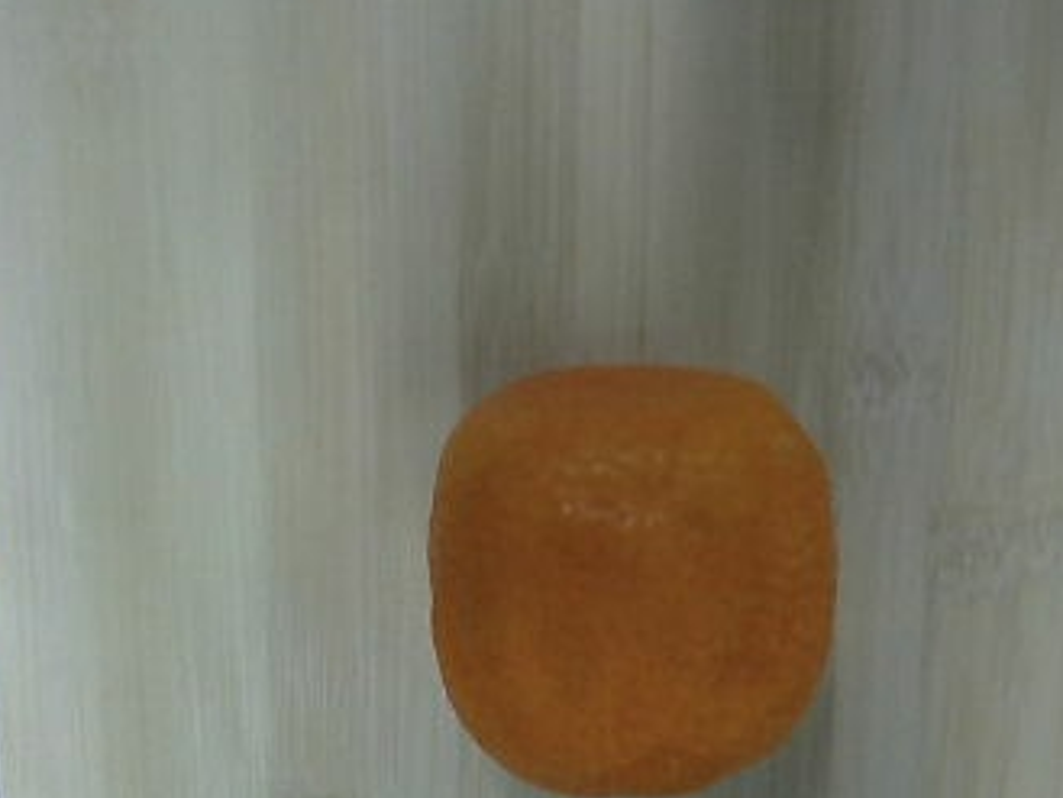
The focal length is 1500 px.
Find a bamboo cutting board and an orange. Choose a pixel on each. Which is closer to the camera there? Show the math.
Bamboo cutting board: pixel (424, 43), depth ~ 27.7 cm
Orange: pixel (631, 537), depth ~ 23.1 cm
Depths: 23.1 < 27.7
Closer to the camera: orange
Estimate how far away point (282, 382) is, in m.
0.288
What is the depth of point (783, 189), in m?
0.289
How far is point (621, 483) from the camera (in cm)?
23.2
